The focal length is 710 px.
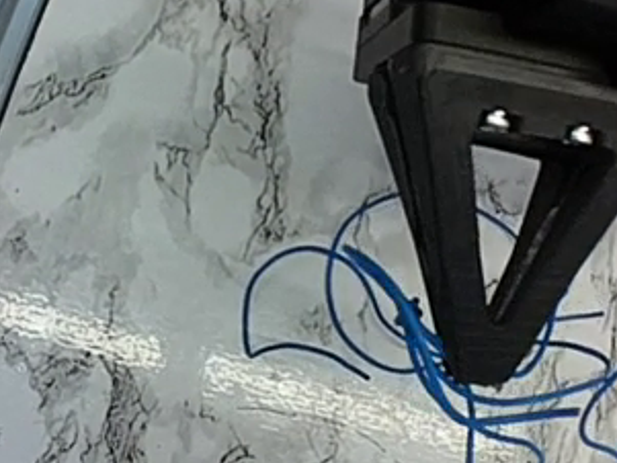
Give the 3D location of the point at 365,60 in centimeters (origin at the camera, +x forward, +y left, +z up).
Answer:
(18.6, -1.6, 4.6)

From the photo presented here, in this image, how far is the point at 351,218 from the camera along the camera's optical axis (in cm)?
28.6

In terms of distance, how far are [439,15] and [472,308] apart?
2.62 inches

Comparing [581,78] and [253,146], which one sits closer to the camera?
[581,78]

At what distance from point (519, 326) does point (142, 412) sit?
0.154 metres

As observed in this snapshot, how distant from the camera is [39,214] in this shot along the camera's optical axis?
26.4cm

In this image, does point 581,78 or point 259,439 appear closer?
point 581,78

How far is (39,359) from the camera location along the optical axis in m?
0.255

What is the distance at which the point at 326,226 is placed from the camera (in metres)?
0.283

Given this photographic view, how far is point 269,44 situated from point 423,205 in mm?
160

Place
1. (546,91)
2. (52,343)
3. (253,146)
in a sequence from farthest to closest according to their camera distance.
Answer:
1. (253,146)
2. (52,343)
3. (546,91)

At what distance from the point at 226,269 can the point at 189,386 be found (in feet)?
0.156

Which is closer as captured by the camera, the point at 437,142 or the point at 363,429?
the point at 437,142

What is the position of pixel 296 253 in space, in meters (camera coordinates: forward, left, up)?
(0.279, 0.005, -0.008)

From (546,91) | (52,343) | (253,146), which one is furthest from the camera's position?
(253,146)

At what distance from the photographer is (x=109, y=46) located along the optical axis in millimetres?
279

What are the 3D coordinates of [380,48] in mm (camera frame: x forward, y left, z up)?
(172, -18, 45)

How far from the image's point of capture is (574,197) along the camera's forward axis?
161 mm

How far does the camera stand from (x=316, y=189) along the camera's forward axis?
0.935ft

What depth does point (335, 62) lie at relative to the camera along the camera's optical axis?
29.5 centimetres

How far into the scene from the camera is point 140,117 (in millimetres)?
277

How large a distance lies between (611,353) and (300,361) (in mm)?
143

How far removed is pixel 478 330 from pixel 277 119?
0.494 ft
